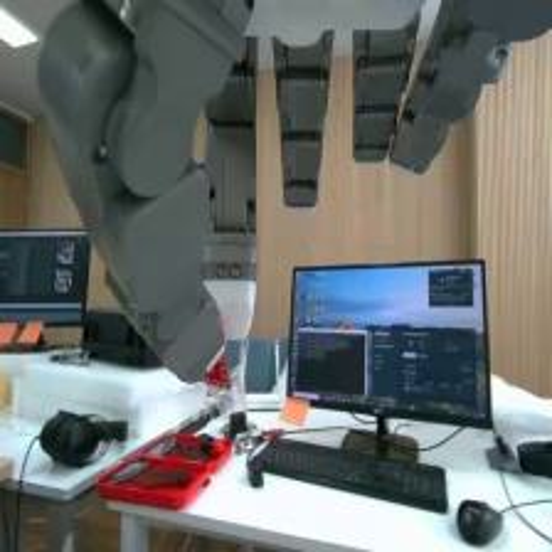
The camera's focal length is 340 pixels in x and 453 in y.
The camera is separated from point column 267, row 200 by 2885 mm.
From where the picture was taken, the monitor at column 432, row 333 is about 901 mm away.
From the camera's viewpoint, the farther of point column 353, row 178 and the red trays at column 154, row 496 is point column 353, row 178.
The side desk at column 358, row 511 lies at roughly 662 mm from the camera.
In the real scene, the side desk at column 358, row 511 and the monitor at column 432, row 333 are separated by 419 mm, point to point.
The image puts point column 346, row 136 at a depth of 2771 mm.
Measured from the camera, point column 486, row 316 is 856 mm away.
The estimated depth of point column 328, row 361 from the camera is 1001 mm.
